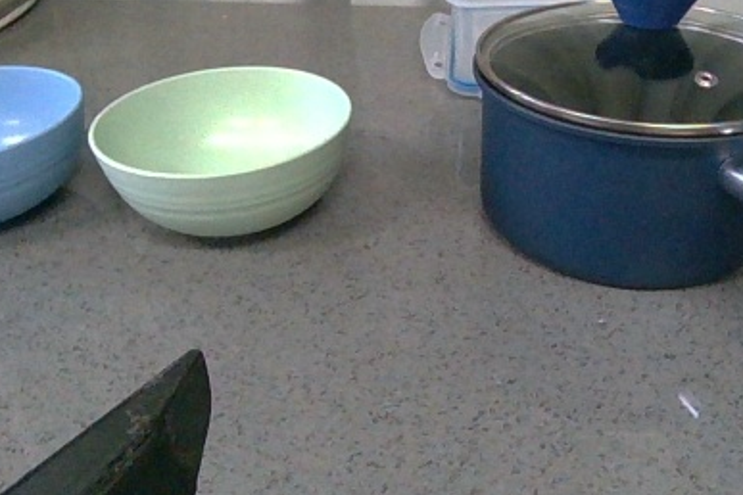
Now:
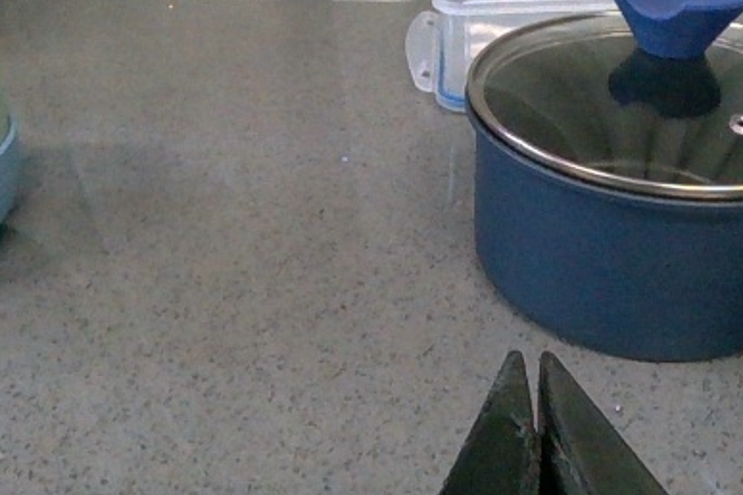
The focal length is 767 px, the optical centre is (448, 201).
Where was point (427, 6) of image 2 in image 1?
[439, 8]
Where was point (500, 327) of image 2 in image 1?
[502, 262]
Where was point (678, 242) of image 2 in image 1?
[651, 175]
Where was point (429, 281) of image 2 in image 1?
[440, 227]
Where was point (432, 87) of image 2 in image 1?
[444, 74]
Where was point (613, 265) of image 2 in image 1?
[597, 199]
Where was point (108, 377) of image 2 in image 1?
[165, 297]
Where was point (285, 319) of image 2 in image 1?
[315, 255]
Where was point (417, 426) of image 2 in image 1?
[430, 334]
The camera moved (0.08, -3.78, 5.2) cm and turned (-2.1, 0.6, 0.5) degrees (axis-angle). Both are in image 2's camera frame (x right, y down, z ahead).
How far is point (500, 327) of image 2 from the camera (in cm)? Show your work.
In image 1: (502, 262)
Lens distortion: small
Corrected for the turn = (502, 262) rotated by (2.1, -0.6, -0.5) degrees = (494, 233)
Disparity in y = 233 - 327 = -94 px
Pixels from centre = 233 - 201 = 32 px
Depth = (focal length · move down - pixels from centre · move ahead) / disparity = (767 · (-3.78) - 32 · 5.2) / (-94) = (-2899.26 - 166.4) / (-94) = -3065.66 / (-94) = 32.6 cm
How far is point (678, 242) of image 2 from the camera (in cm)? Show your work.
In image 1: (651, 175)
Lens distortion: small
Corrected for the turn = (651, 175) rotated by (2.1, -0.6, -0.5) degrees = (642, 145)
Disparity in y = 145 - 242 = -97 px
Pixels from centre = 145 - 201 = -56 px
Depth = (focal length · move down - pixels from centre · move ahead) / disparity = (767 · (-3.78) - (-56) · 5.2) / (-97) = (-2899.26 - (-291.2)) / (-97) = -2608.06 / (-97) = 26.9 cm
